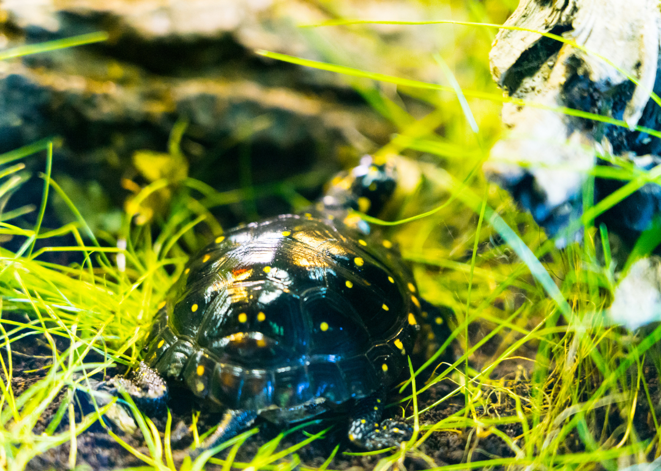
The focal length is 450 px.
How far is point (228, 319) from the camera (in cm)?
12.6
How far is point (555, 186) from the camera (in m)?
0.108
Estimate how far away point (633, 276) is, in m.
0.121
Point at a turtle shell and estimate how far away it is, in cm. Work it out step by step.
Position in the image: (287, 316)
Opposite edges: (149, 338), (414, 296)
Size in pixels = sqrt((414 - 149)**2 + (338 - 296)**2) = 268 px
Real size ~ 7.8 cm
Depth = focal length * real size / size in pixels = 450 * 7.8 / 268 = 13.1 cm
